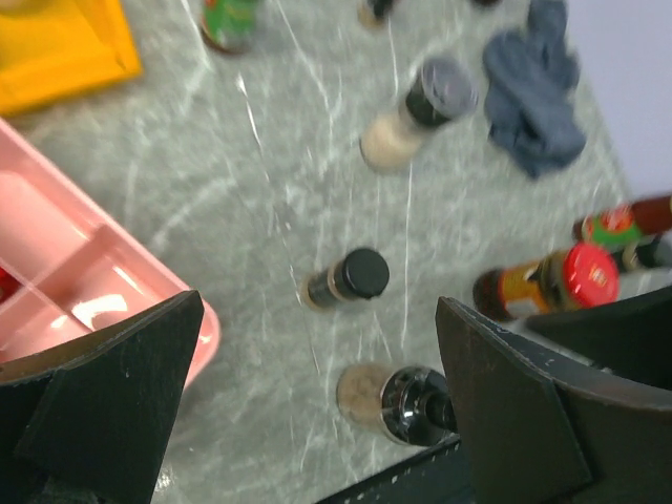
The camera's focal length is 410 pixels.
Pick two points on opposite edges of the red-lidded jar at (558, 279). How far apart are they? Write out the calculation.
Physical size: about 14.4 cm
Edge pixels: (474, 293), (617, 270)
Size in the image = sqrt((617 - 474)^2 + (293 - 270)^2) = 145 px
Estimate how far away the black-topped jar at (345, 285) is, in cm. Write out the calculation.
Physical size: about 3.3 cm
Edge pixels: (338, 261), (350, 300)
Size in the image = sqrt((350 - 338)^2 + (300 - 261)^2) = 41 px
Depth = focal length * physical size / size in the image = 410 * 3.3 / 41 = 33.0 cm
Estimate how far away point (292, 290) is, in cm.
40.3
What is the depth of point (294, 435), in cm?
37.2
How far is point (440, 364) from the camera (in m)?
0.448
